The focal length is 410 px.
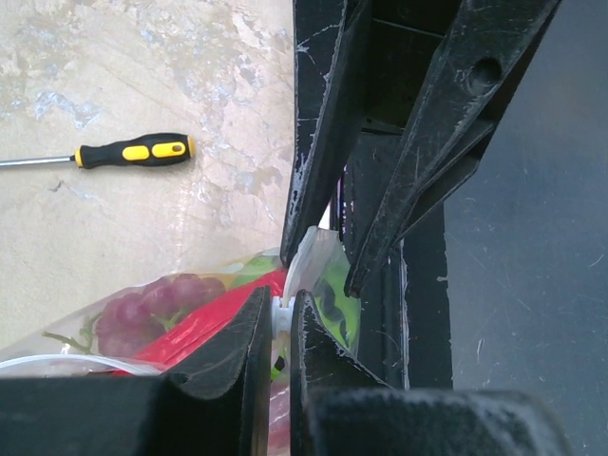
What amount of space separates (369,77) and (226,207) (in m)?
0.264

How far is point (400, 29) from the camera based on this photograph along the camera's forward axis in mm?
139

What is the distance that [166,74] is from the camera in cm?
42.6

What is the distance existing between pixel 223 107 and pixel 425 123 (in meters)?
0.348

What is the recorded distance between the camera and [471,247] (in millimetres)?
436

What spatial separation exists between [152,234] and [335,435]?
373 millimetres

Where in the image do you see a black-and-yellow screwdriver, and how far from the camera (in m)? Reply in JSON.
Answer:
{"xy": [130, 152], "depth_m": 0.369}

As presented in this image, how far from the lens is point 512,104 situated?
512mm

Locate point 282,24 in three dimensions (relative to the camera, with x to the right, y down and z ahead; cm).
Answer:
(-2.5, -23.9, 48.0)

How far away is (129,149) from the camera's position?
36.9 centimetres

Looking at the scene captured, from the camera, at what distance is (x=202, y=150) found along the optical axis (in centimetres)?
41.0

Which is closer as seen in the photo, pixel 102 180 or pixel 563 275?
pixel 102 180

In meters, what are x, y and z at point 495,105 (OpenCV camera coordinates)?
(0.062, -0.040, 0.132)

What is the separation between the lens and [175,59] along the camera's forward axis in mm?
434

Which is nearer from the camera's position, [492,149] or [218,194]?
[218,194]

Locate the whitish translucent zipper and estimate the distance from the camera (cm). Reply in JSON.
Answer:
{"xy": [308, 254], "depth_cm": 14.3}

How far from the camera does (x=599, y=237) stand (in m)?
0.479

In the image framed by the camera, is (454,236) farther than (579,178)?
No

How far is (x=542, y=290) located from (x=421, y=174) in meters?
0.399
